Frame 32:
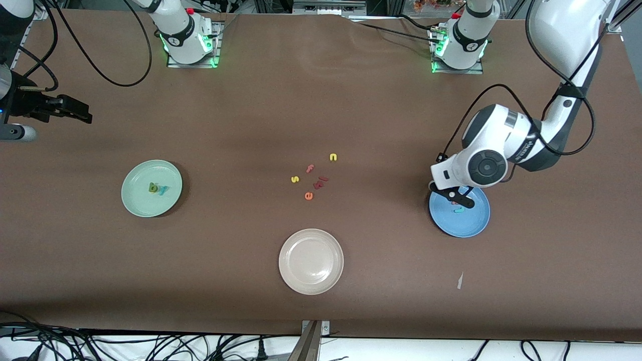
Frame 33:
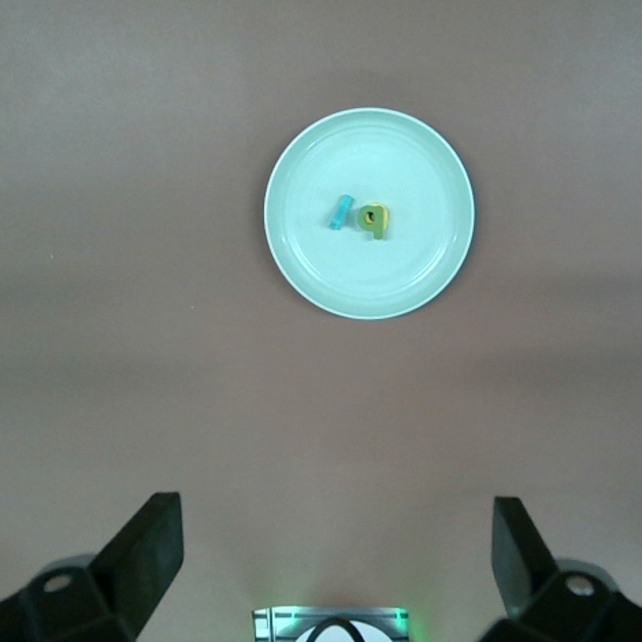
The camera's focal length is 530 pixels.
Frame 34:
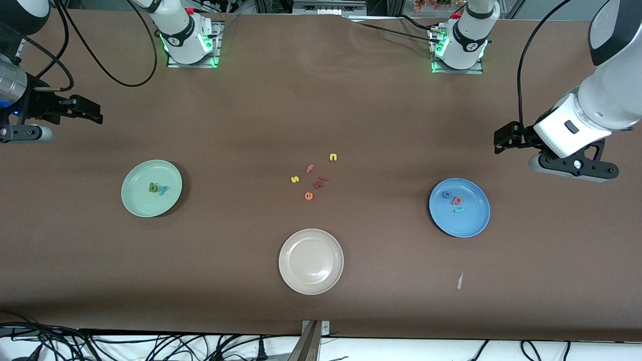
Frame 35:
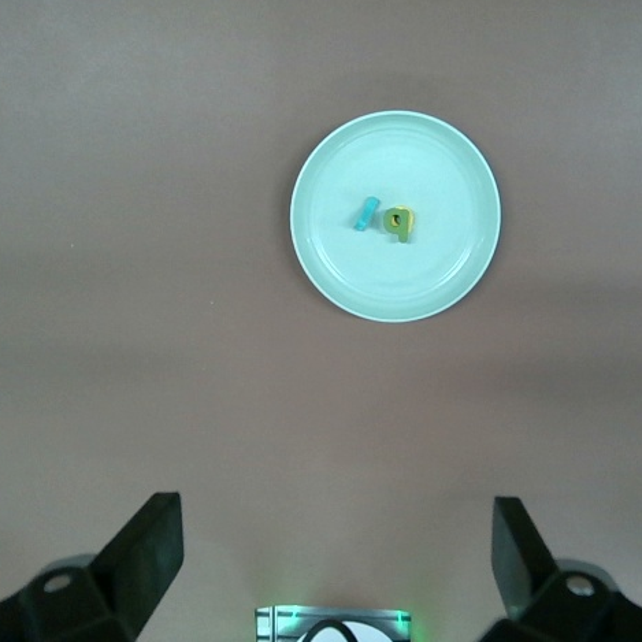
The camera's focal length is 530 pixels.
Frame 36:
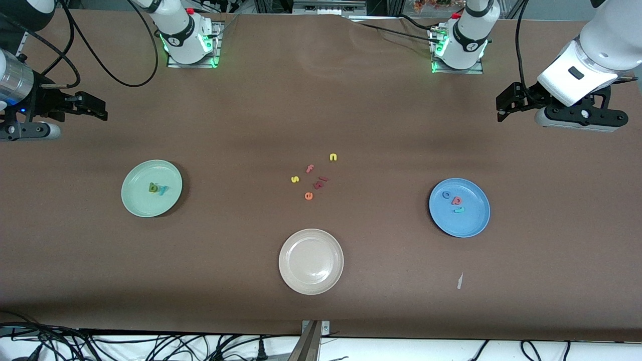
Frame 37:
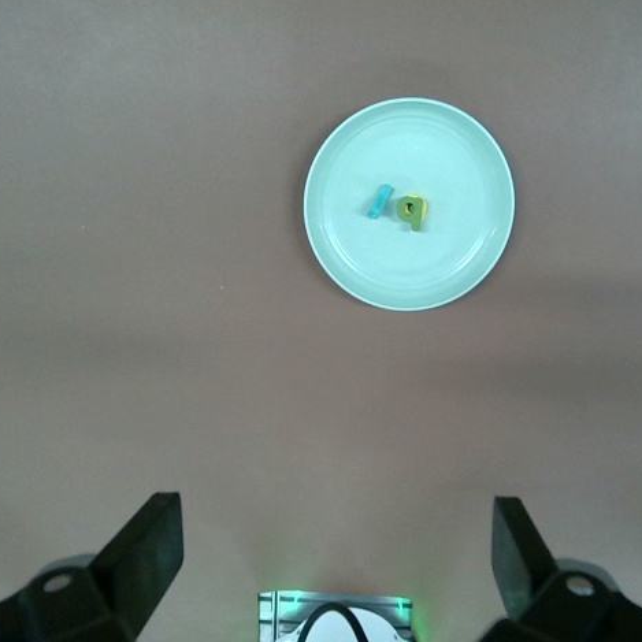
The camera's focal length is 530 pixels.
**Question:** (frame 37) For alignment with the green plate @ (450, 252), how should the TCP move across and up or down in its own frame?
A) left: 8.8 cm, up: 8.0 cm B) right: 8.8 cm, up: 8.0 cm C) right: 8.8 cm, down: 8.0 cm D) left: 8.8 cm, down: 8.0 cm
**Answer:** B

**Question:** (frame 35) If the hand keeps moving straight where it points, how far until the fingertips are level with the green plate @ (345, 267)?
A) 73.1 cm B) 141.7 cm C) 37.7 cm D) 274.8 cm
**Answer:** C

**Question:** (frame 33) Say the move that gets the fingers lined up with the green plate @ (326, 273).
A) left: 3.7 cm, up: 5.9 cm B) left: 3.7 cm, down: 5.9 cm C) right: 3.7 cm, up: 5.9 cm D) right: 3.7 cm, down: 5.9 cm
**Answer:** A

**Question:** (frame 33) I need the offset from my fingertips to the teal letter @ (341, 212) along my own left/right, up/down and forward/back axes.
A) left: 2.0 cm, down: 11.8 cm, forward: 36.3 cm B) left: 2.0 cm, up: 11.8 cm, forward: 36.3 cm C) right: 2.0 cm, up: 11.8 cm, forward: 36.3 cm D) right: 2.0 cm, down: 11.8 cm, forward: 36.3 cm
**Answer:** B

